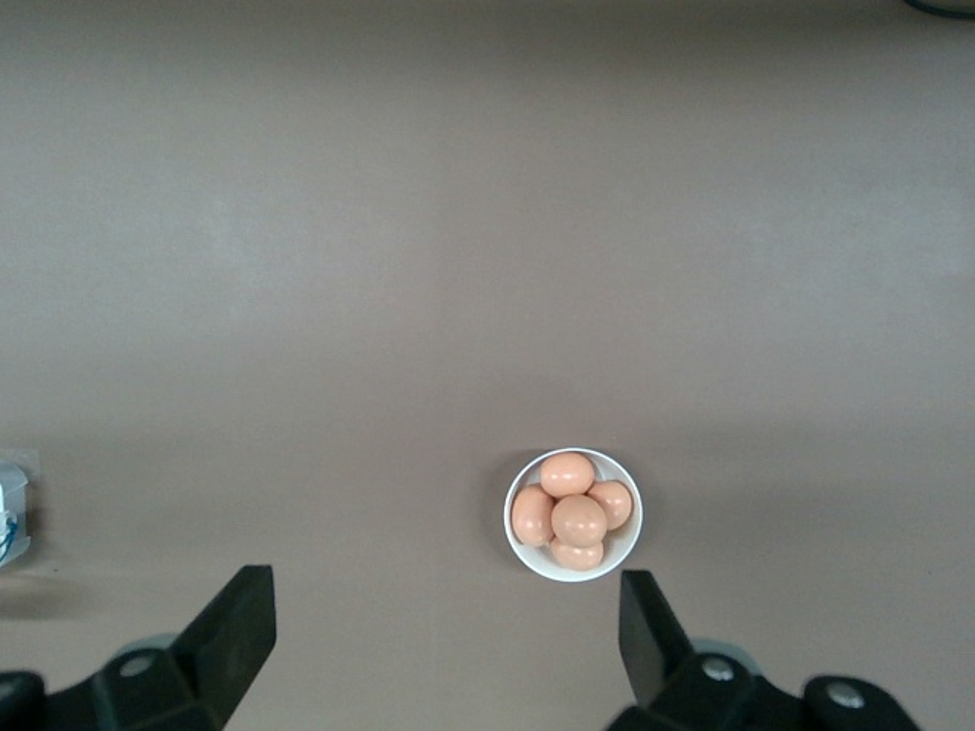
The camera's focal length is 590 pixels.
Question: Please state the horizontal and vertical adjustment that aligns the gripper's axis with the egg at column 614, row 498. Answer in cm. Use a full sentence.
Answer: The gripper should go 12.0 centimeters to the right and 9.2 centimeters down.

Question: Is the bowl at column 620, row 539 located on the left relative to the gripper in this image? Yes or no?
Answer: No.

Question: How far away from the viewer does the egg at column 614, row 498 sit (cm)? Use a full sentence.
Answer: The camera is 50.7 centimeters from the egg at column 614, row 498.

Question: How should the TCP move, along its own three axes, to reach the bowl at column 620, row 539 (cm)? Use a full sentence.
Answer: It's 12.8 centimeters to the right, 13.2 centimeters down and 33.9 centimeters forward in the gripper's frame.

